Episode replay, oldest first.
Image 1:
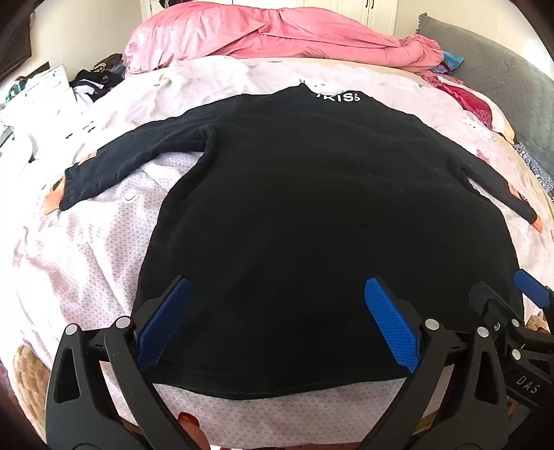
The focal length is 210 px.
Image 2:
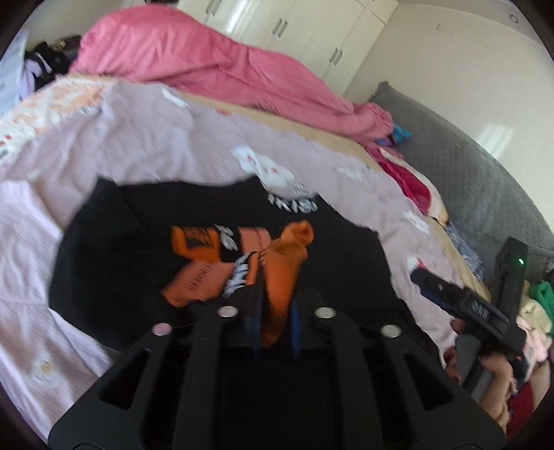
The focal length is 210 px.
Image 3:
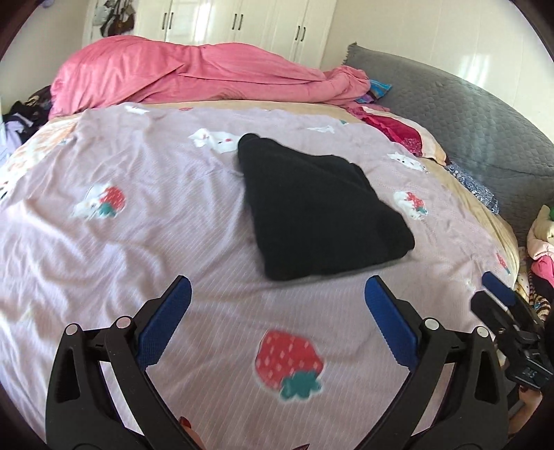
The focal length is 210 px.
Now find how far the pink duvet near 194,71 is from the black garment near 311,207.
84.3 centimetres
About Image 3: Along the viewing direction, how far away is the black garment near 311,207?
21.1 centimetres
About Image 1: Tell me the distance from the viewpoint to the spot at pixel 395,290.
14.0 centimetres
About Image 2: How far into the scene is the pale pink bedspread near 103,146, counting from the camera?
24.0 centimetres
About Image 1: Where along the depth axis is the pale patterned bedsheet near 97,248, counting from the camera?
15.3 centimetres
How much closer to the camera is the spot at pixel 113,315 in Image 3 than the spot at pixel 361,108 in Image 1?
20.5 centimetres
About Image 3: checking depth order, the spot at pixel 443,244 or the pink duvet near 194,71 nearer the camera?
the spot at pixel 443,244
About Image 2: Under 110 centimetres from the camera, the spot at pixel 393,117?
no
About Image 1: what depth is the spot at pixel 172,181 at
21.8 centimetres
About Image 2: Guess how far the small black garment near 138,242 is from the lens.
17.6 centimetres
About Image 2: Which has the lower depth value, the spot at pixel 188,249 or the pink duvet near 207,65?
the spot at pixel 188,249
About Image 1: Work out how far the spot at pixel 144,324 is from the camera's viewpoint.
6.5 centimetres
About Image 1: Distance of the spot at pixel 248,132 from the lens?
25.8 centimetres
